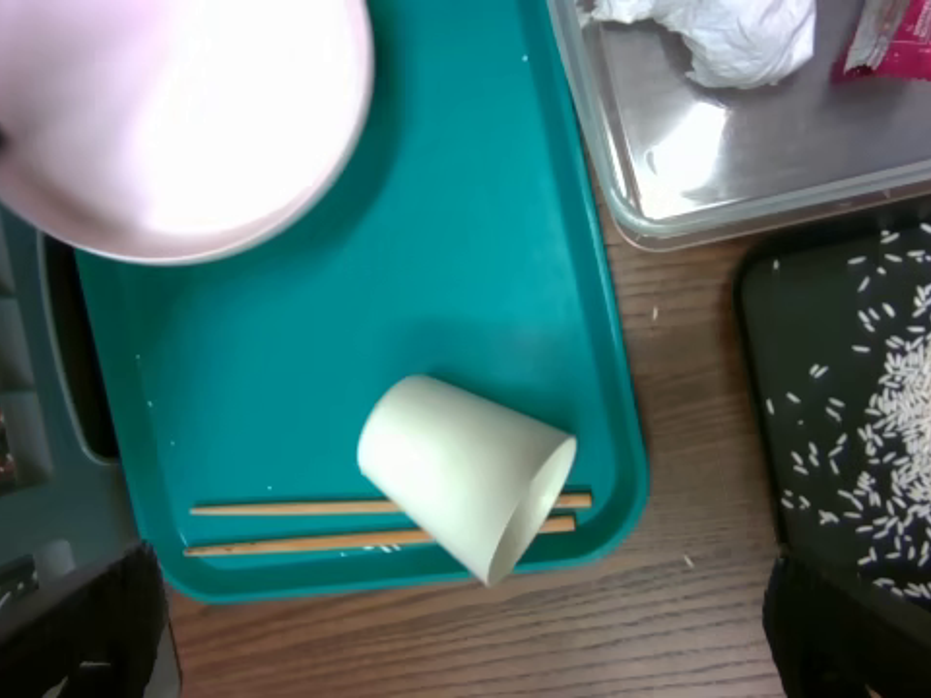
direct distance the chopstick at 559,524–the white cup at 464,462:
86 mm
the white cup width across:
66 mm
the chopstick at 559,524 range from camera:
322 mm
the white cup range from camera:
266 mm
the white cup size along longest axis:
98 mm
